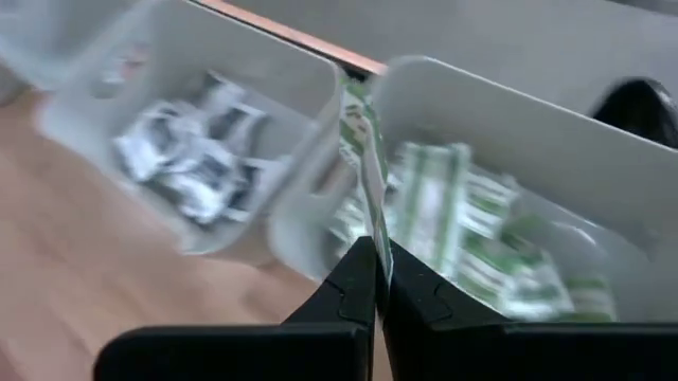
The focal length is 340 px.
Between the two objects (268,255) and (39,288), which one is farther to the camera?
(39,288)

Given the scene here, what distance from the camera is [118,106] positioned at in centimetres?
28.0

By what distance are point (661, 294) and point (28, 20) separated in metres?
0.574

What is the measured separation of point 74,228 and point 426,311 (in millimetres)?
343

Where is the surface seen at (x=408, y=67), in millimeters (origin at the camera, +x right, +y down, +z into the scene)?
(36, -70, 197)

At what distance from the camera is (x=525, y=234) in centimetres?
20.6

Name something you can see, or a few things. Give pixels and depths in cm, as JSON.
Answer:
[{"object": "green-strip tray", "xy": [593, 181], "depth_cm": 18.8}]

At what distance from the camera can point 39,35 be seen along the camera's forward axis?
1.197 ft

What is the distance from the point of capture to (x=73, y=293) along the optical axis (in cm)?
27.1

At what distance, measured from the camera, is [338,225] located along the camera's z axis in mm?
220

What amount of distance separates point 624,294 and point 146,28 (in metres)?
0.376

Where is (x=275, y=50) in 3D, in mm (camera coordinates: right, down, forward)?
(-48, -95, 234)

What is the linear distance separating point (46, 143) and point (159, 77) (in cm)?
15.7

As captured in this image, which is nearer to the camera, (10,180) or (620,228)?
(620,228)

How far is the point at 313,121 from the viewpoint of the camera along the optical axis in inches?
11.21

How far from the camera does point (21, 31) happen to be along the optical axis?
0.353 meters

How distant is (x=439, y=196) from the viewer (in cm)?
19.8

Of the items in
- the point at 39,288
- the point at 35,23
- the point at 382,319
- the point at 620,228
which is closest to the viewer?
the point at 382,319
